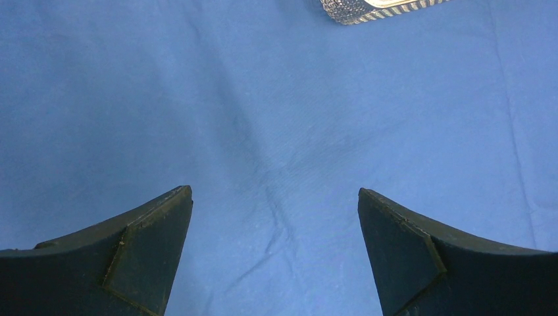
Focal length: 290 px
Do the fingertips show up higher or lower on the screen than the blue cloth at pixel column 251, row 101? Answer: The fingertips are lower in the 2D image.
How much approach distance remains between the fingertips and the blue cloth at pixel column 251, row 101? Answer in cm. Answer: 12.6 cm from the fingertips.
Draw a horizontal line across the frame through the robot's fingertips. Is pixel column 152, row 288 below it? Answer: Yes.
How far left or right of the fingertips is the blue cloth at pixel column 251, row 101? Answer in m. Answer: That's 0.023 m to the left.
